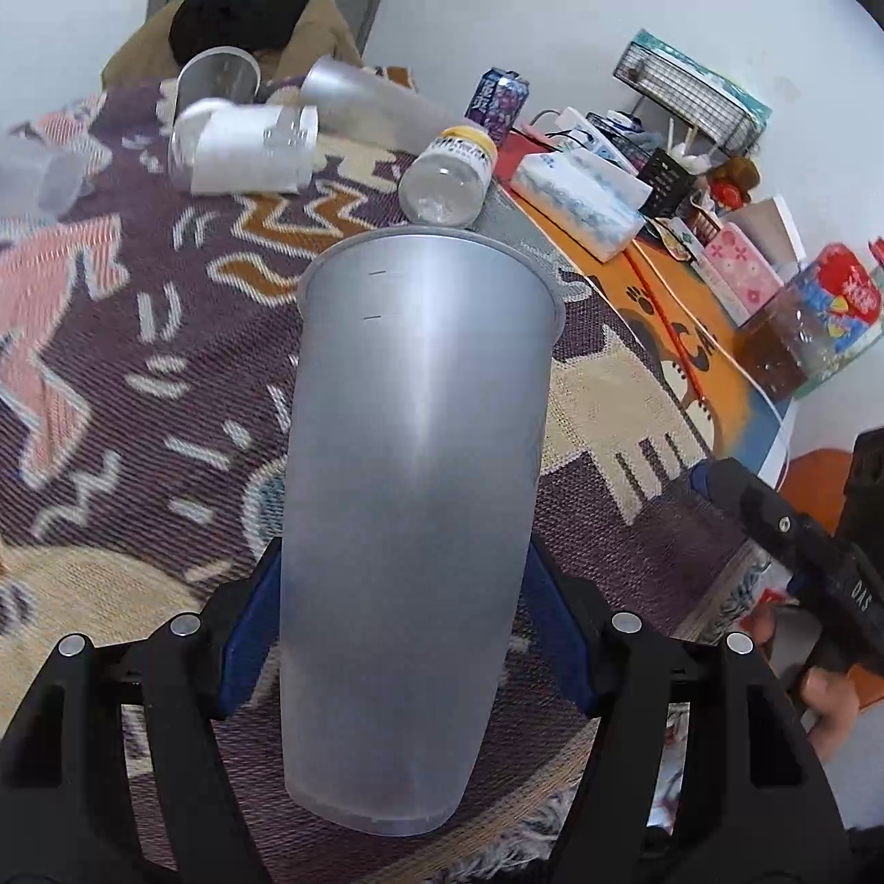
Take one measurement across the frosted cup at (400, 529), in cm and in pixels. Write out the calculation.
True size: about 5.9 cm
Opposite edges: (284, 511), (526, 549)
Apparent size = sqrt((526 - 284)^2 + (549 - 511)^2) = 245 px
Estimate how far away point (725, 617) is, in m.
0.21
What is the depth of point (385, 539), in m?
0.08
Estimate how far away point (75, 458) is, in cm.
14.7
